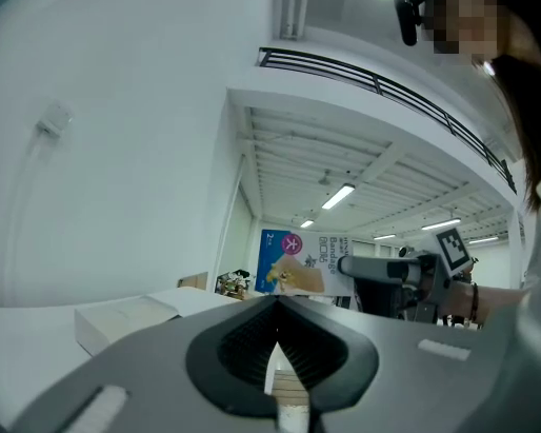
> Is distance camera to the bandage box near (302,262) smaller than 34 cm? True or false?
True
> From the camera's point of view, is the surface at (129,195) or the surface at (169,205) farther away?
The surface at (169,205)
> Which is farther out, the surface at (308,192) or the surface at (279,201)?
The surface at (279,201)
